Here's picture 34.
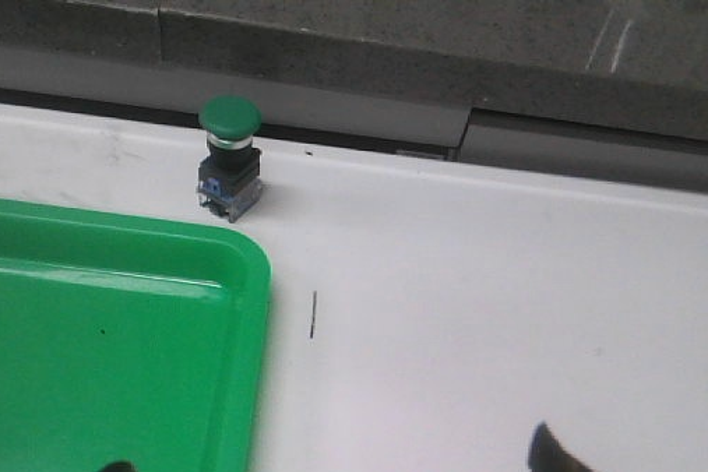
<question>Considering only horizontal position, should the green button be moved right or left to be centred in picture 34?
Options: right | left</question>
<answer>right</answer>
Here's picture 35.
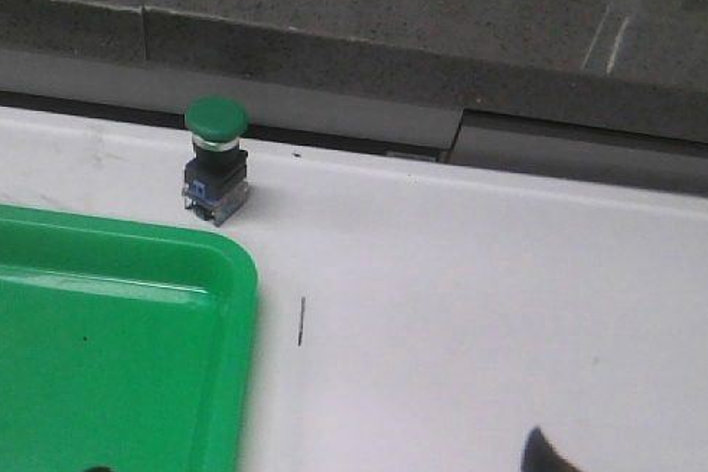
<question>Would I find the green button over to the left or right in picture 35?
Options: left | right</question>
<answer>left</answer>
